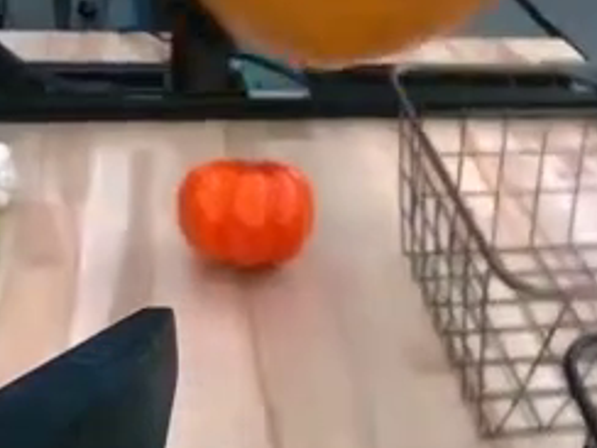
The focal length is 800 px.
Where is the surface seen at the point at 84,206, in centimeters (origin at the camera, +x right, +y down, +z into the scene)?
(-14.2, -1.2, 54.8)

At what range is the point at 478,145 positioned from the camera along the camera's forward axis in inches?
25.57

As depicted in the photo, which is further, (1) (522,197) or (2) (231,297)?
(1) (522,197)

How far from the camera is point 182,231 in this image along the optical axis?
48.6 centimetres

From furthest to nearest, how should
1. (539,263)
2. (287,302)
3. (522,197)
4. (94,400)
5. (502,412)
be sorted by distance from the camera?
(522,197), (539,263), (287,302), (502,412), (94,400)

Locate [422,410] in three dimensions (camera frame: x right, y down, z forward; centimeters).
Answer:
(6.4, 9.6, 41.1)

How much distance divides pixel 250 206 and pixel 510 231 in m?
0.197

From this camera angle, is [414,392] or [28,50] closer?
[414,392]

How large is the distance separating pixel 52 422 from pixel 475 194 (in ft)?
1.692

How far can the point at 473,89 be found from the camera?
71.0cm

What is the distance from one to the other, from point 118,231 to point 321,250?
132 millimetres

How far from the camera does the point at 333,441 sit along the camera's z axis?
392 mm

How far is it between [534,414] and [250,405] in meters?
0.147

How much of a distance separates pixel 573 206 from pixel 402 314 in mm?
184

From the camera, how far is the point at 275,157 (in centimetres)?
61.8

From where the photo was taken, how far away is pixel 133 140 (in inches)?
24.71

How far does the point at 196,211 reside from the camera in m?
0.467

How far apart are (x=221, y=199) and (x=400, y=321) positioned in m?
0.126

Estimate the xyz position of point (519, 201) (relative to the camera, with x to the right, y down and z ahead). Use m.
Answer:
(0.165, -0.016, 0.583)

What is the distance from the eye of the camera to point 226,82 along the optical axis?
66.1 centimetres

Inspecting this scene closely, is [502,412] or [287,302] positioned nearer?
[502,412]

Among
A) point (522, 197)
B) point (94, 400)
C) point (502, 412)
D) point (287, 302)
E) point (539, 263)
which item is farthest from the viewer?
point (522, 197)

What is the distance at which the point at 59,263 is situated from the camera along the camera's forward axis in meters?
0.498
